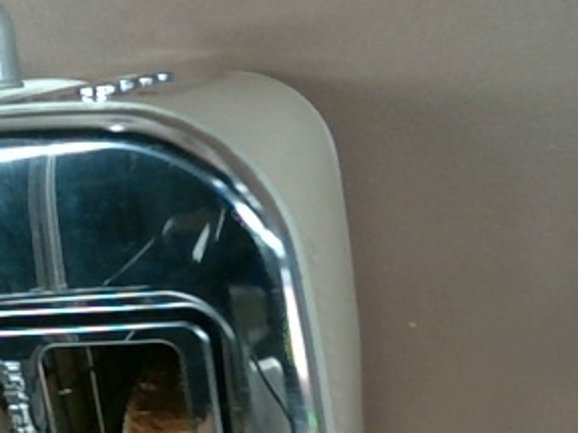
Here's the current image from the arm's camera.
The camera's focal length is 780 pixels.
If I drew a straight line from the point at (390,287) to the point at (356,293), how long would it be? Use centimetres. Just the number.
1.6

I'd like to know the distance between the point at (518,375) and the point at (574,213). Use centimetres. Just the number.
8.0

From where the camera sits, does the point at (265,259) lie nearer than the point at (390,287)? Answer yes or no.
Yes.

Less than 60 cm from the camera: is that where the point at (350,227) is? Answer yes or no.
Yes.

Would you say the point at (574,213) sits under 70 cm away from the camera? Answer yes or no.
Yes.

distance the point at (408,55) and the point at (265,259)
Use centimetres. Just the number.
19.0

Depth of the point at (518,375) from the viewer? Use centimetres. Just the number.
36.8

